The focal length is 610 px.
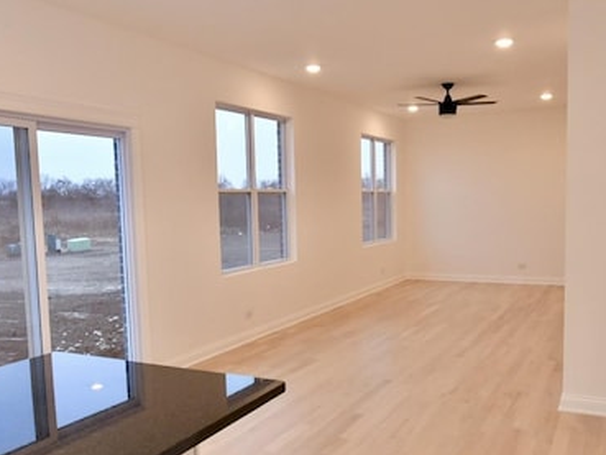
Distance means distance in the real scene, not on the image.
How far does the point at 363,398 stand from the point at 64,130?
2.68 meters

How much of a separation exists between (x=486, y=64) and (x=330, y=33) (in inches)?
76.3

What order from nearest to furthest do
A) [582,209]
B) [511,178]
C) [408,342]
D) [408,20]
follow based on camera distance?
[582,209], [408,20], [408,342], [511,178]

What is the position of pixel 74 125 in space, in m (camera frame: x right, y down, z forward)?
(-1.51, -0.67, 4.13)

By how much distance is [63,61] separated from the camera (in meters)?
3.97

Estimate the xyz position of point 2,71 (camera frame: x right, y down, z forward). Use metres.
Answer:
(-1.72, -0.88, 3.59)

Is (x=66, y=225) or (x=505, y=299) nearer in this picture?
(x=66, y=225)

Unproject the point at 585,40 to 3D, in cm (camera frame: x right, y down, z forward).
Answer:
(164, -108, 356)

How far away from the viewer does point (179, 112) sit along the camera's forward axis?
16.3 feet

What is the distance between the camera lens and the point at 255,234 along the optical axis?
20.0 feet

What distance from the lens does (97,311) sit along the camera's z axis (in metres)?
4.34

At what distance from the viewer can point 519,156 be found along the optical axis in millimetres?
8999

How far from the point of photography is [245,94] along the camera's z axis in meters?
5.81

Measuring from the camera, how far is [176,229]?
4906mm

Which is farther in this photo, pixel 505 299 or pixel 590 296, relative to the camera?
pixel 505 299

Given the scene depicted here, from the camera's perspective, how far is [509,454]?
10.1 feet

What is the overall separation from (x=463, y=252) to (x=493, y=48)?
475 cm

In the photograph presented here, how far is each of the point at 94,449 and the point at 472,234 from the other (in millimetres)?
8831

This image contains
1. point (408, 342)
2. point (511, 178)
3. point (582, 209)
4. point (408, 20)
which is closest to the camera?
point (582, 209)

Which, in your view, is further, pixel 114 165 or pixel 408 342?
pixel 408 342

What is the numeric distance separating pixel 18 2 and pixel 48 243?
1.44 metres

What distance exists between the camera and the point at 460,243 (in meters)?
9.48

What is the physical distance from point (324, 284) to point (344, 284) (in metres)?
0.56
